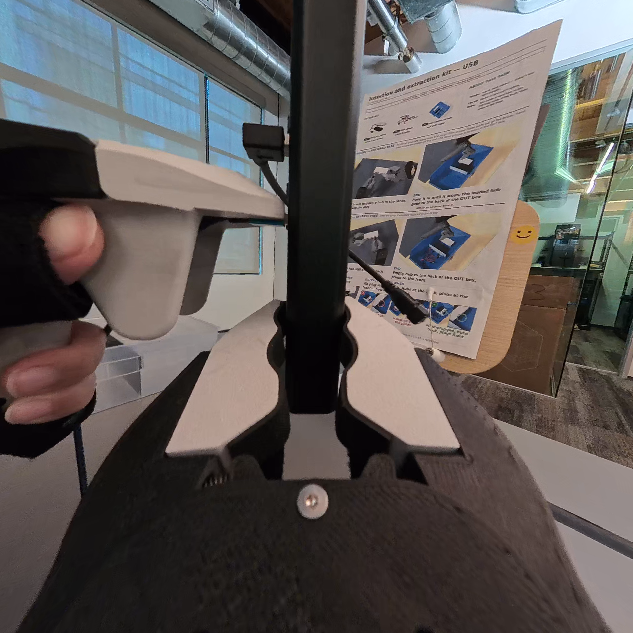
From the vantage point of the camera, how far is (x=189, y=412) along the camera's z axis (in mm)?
72

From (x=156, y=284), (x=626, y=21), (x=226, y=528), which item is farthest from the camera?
(x=626, y=21)

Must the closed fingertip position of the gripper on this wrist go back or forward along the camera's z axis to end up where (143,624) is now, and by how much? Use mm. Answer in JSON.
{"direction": "back", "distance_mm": 108}

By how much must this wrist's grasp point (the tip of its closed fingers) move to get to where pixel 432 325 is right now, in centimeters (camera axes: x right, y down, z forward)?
(15.6, 2.0, 21.1)

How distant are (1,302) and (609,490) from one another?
54.0cm

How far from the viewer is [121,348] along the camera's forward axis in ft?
1.307

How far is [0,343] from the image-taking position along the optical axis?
92 millimetres

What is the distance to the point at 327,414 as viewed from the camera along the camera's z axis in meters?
0.432

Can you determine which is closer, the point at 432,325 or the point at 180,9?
the point at 432,325

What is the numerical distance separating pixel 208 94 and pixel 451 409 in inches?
150.89

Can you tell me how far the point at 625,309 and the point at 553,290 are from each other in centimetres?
394.9

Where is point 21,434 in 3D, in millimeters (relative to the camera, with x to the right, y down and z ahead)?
(-116, 46, 104)

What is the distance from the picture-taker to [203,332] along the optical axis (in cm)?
50.7

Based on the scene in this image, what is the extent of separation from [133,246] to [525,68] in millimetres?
510

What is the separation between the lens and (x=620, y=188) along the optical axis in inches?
135.20

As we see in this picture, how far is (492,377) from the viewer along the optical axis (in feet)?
7.830

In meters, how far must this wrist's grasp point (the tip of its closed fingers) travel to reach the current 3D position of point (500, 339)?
0.278

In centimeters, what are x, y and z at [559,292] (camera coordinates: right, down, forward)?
(185.7, -18.5, 203.1)

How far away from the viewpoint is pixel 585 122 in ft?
10.191

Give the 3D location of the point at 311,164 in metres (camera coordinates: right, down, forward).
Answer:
(-0.002, -0.053, 0.091)

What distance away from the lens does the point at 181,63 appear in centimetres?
259.1

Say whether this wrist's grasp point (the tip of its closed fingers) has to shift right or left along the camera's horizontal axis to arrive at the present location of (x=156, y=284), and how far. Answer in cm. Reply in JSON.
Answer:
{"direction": "left", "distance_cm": 5.2}

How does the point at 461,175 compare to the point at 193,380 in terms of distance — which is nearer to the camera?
the point at 193,380

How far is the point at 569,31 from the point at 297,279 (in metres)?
3.066

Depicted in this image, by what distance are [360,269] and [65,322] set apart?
396 millimetres

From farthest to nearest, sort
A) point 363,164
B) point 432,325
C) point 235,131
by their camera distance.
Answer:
point 235,131
point 363,164
point 432,325

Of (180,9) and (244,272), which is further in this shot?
(244,272)
